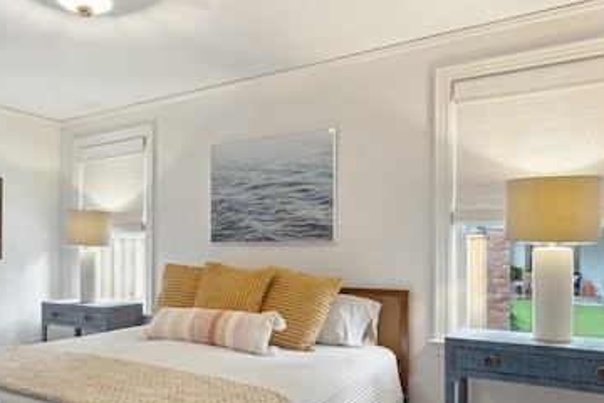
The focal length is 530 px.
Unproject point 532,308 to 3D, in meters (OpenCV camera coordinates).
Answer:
(1.18, 0.57, 2.93)

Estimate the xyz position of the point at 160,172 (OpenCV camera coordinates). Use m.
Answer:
(-1.19, -0.24, 4.31)

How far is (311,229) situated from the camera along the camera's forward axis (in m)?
3.66

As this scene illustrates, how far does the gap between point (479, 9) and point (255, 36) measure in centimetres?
119

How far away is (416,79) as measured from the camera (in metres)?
3.43

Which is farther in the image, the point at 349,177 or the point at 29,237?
the point at 29,237

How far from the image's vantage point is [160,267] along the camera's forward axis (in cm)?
425

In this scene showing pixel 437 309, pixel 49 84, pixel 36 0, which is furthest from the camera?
pixel 49 84

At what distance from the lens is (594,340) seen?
2.78m

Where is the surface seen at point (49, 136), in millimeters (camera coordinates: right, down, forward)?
(-2416, -620, 4812)

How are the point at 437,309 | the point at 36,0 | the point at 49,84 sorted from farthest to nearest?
the point at 49,84, the point at 437,309, the point at 36,0

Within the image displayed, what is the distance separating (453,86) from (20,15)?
245cm

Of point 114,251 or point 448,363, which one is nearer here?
point 448,363

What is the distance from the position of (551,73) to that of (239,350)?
7.27 feet

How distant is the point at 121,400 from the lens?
5.78ft

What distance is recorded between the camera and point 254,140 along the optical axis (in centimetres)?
391

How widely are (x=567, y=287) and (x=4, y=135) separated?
4.34 m

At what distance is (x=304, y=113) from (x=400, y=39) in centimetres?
77

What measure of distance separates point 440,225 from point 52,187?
11.6 feet

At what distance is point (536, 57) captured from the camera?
10.3 ft

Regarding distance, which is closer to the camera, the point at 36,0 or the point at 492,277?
the point at 36,0

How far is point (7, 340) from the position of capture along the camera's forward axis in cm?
426

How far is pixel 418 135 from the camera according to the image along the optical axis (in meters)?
3.40
